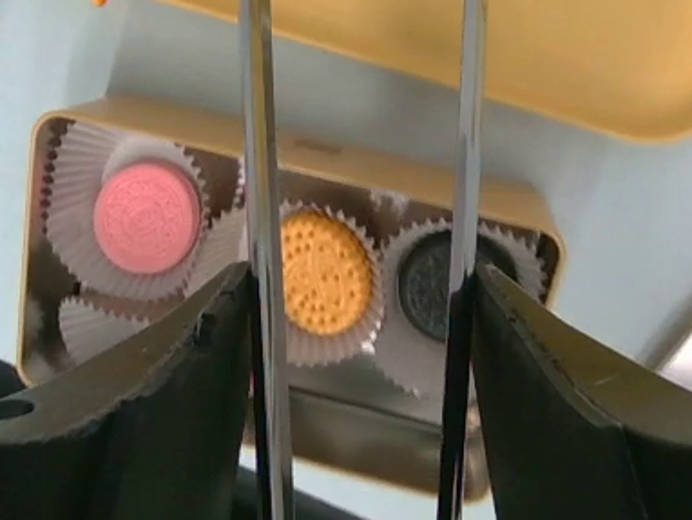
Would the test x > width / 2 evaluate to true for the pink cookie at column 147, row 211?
No.
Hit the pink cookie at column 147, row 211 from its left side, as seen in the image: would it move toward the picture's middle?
Yes.
